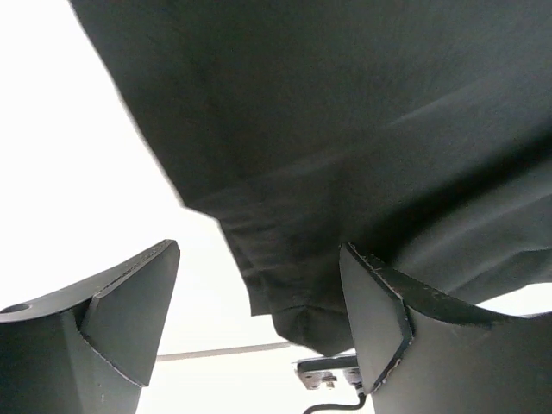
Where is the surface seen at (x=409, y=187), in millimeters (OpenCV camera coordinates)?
(51, -8, 123)

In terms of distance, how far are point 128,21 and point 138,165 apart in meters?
0.055

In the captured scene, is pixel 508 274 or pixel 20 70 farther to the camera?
pixel 508 274

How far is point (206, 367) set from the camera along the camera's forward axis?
31.1 centimetres

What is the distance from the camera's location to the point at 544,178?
114 mm

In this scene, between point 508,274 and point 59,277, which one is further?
point 59,277

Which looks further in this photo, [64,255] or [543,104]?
[64,255]

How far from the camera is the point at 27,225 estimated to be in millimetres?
152

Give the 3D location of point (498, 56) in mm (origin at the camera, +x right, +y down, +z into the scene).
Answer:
(61, -41, 89)

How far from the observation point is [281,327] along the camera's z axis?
18.9 cm

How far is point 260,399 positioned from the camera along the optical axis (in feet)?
1.299

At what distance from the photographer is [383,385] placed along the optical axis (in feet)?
0.303

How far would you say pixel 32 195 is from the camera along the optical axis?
0.451 ft

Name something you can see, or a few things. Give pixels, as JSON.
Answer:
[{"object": "black fabric", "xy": [345, 129]}]

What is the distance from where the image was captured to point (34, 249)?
0.167 metres

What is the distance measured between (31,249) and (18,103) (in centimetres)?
9.1

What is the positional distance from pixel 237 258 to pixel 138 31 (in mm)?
114

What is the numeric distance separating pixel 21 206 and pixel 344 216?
0.135m
